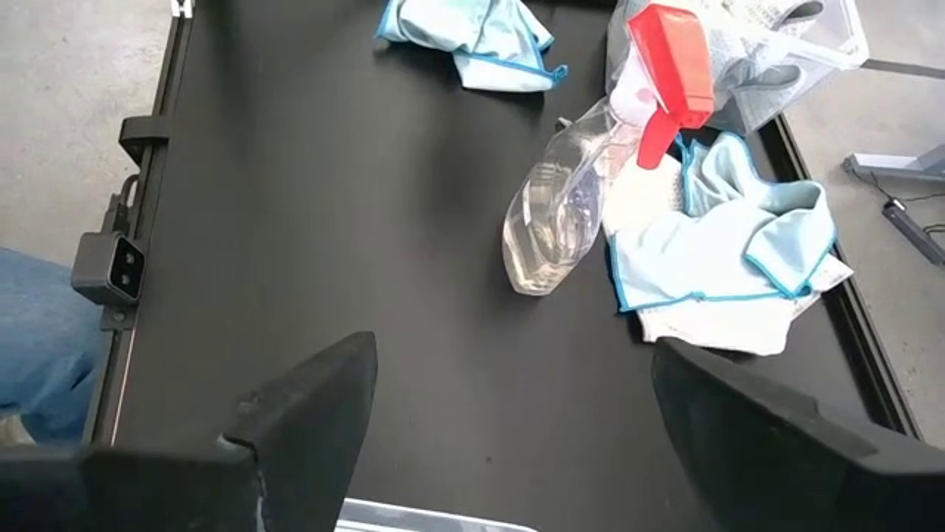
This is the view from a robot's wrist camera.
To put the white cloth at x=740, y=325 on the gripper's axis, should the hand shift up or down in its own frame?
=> down
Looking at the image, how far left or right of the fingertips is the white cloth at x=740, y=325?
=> right by 255mm
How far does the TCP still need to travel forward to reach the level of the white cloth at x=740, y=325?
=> 331mm
